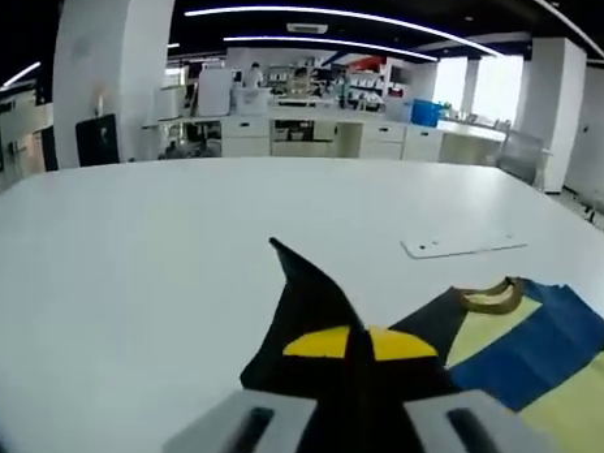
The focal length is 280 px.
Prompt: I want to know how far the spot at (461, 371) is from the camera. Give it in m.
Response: 0.224 metres

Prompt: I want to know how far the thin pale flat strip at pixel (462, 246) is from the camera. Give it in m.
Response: 0.447 metres

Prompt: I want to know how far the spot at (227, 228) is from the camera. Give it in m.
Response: 0.509 metres

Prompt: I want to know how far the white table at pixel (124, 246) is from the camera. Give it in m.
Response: 0.439 metres

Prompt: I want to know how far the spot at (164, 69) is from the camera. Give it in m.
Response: 2.331 metres

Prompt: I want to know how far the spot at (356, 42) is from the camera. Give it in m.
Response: 5.210 metres

